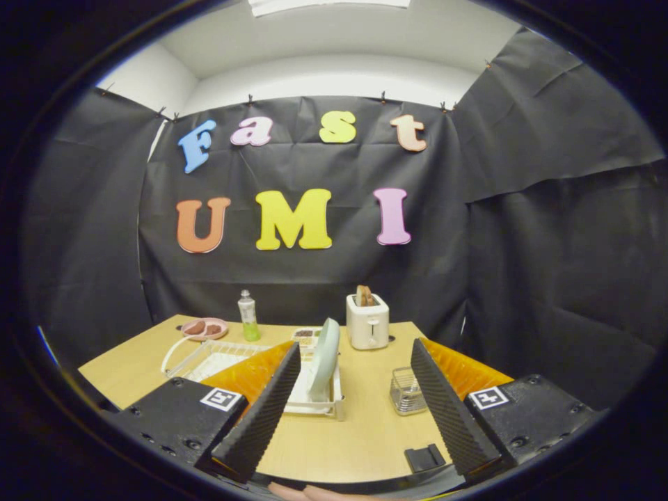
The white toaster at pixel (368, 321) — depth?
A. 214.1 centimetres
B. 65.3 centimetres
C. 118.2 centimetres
B. 65.3 centimetres
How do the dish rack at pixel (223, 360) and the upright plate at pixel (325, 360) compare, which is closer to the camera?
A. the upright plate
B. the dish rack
A. the upright plate
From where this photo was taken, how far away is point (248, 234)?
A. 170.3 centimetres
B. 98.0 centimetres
B. 98.0 centimetres
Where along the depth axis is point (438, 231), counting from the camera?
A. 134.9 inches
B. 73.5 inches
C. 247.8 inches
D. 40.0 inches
D. 40.0 inches
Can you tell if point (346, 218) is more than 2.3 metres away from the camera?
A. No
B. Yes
A. No
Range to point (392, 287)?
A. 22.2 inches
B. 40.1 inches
B. 40.1 inches
